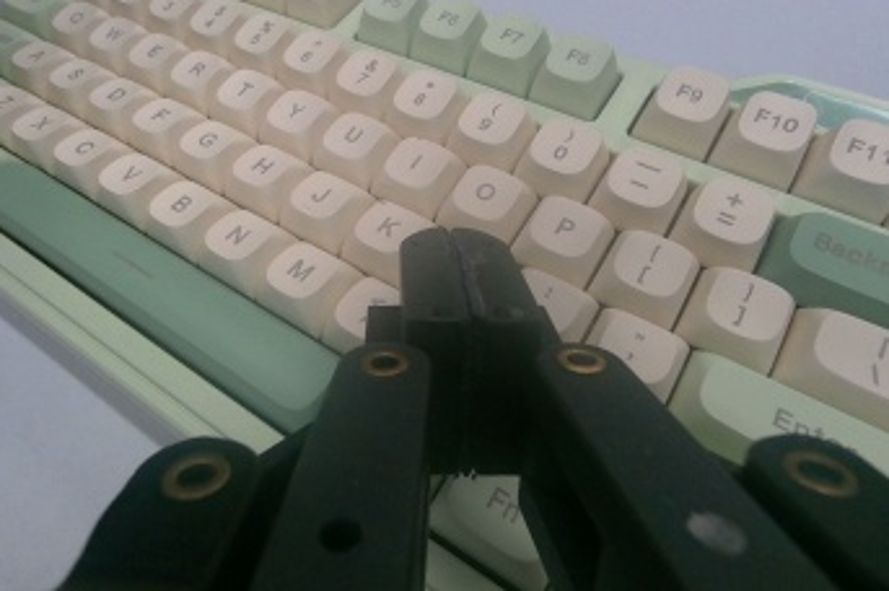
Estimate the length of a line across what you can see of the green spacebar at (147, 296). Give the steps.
True size: about 1.7 cm
Edge pixels: (131, 322), (174, 254)
Size in the image = sqrt((174 - 131)^2 + (322 - 254)^2) = 80 px
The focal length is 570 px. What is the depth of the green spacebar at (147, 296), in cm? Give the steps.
Distance from the camera = focal length * true size / size in the image = 570 * 1.7 / 80 = 12.1 cm
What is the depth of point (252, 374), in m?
0.111
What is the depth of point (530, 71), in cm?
14.5
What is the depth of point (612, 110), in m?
0.143
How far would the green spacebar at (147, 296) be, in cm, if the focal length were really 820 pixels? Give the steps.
Distance from the camera = focal length * true size / size in the image = 820 * 1.7 / 80 = 17.4 cm
